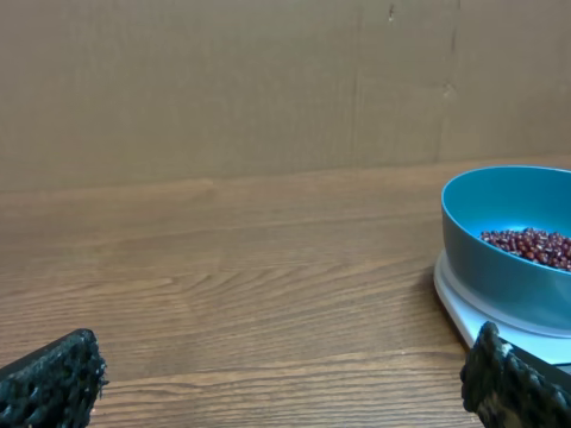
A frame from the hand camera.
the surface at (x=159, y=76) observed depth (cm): 54
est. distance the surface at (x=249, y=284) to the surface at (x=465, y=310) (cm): 20
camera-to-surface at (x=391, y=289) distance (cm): 37
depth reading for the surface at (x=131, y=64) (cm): 53
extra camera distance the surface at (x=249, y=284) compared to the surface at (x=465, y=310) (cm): 7
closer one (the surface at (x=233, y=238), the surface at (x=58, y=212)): surface at (x=233, y=238)
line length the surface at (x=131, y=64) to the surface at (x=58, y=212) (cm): 23
